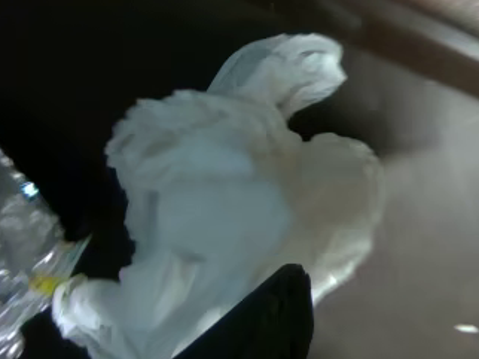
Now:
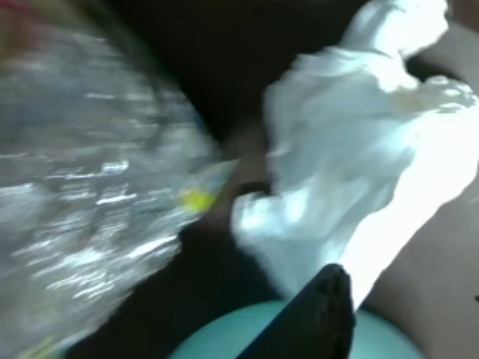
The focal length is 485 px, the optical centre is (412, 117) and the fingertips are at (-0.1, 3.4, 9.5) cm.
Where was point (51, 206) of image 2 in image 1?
out of view
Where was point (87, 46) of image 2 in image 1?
out of view
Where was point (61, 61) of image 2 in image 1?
out of view
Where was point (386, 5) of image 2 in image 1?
[264, 52]
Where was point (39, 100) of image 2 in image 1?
out of view
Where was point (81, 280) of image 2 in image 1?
out of view
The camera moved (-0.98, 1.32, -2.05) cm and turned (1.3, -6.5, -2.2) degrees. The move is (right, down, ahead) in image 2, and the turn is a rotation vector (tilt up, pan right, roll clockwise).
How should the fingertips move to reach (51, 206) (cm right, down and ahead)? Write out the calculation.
In image 1: out of view, so can't triangulate
Depth ~ 10.5 cm
Right of the camera = (x - centre x) * depth / focal length = (51 - 412) * 10.5 / 485 = -7.8 cm
Down from the camera = (y - centre y) * depth / focal length = (206 - 117) * 10.5 / 485 = 1.9 cm
Offset = (right, down, depth) - fingertips = (-7.8, 1.9, 10.5) - (-0.1, 3.4, 9.5) = (-7.7, -1.5, 1.0) cm
Is that point where the fingertips would close? no
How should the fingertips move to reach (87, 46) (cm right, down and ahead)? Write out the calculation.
In image 1: out of view, so can't triangulate
Depth ~ 11.5 cm
Right of the camera = (x - centre x) * depth / focal length = (87 - 412) * 11.5 / 485 = -7.7 cm
Down from the camera = (y - centre y) * depth / focal length = (46 - 117) * 11.5 / 485 = -1.7 cm
Offset = (right, down, depth) - fingertips = (-7.7, -1.7, 11.5) - (-0.1, 3.4, 9.5) = (-7.6, -5.1, 2.0) cm
Is that point where the fingertips would close? no
